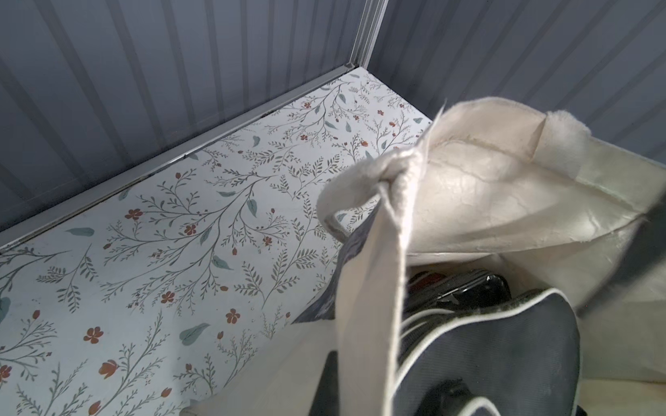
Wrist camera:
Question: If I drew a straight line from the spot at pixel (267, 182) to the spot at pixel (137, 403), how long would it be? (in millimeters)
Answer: ~305 mm.

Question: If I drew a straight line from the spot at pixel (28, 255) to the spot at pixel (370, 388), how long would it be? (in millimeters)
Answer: ~452 mm.

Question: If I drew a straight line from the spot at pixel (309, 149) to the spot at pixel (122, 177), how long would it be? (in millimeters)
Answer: ~294 mm.

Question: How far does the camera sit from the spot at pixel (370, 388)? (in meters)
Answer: ~0.069 m.

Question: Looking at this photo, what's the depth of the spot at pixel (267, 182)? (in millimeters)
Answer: ~463 mm.

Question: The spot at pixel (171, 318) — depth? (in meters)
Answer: ~0.333 m.

